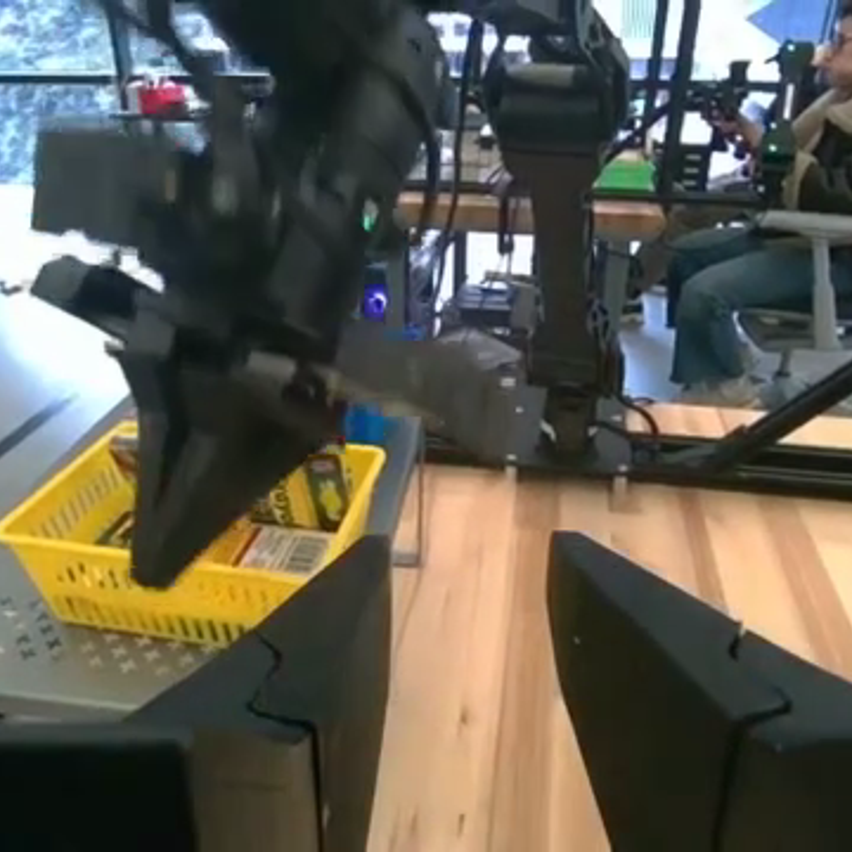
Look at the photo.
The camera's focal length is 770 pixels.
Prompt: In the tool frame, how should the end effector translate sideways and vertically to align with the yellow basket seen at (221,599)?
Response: left 9.4 cm / down 13.2 cm

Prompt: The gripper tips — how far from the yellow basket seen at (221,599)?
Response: 25.9 cm

